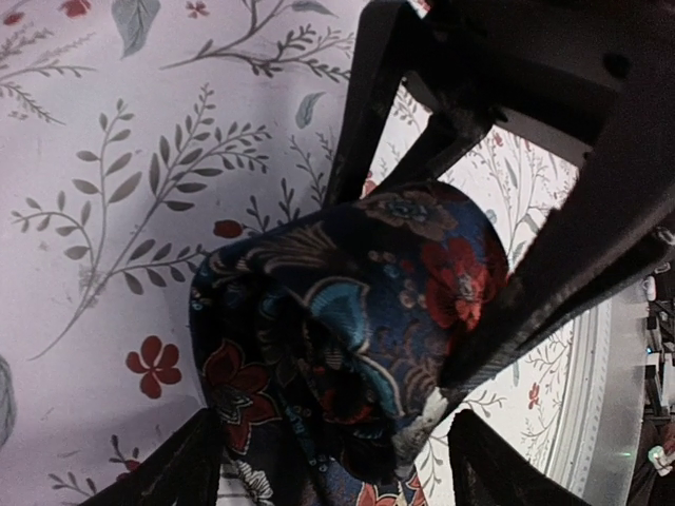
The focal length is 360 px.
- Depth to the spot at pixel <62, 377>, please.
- About 74 mm
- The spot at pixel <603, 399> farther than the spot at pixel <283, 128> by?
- About 174 mm
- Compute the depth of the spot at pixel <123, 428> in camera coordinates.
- About 81 mm
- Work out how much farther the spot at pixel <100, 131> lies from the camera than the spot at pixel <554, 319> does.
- About 20 mm
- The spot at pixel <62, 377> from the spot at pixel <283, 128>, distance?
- About 112 mm
